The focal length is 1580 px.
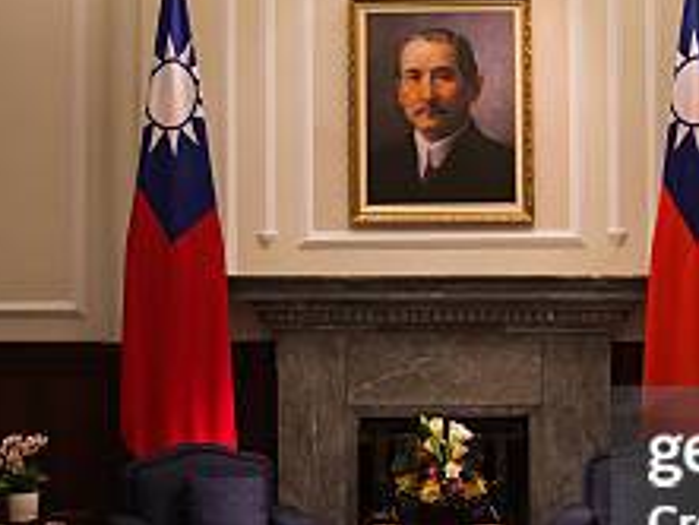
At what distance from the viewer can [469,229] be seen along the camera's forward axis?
8.27m

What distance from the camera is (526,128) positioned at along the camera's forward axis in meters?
8.24

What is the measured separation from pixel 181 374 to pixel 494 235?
183 centimetres

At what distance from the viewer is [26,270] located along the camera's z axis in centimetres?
859

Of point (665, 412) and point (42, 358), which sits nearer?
point (665, 412)

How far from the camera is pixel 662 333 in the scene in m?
7.18

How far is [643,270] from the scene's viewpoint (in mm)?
8139

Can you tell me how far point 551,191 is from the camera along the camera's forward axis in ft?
27.1

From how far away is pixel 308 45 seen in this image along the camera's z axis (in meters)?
8.39

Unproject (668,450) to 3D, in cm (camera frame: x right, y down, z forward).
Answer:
(143, 84, 700)

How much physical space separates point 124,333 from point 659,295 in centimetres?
259

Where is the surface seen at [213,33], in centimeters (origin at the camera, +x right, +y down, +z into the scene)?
(-71, -121, 838)

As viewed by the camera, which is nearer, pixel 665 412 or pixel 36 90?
pixel 665 412

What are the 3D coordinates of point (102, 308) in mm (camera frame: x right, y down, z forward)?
(-1319, 246, 8547)

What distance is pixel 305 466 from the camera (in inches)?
324

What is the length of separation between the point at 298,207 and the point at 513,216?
1133 millimetres

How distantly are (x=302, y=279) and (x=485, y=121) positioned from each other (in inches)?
50.5

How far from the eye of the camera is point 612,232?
8195mm

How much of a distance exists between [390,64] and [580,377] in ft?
6.33

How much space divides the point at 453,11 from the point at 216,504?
10.2 feet
